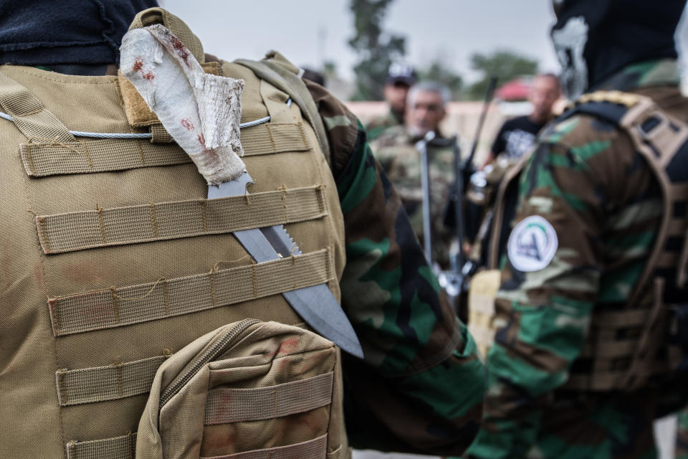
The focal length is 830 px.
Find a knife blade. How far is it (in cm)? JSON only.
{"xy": [298, 297], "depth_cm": 83.0}
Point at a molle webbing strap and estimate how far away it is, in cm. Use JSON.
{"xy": [178, 219], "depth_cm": 77.7}
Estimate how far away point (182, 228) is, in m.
0.78
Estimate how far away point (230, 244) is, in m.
0.80
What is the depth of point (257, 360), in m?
0.78
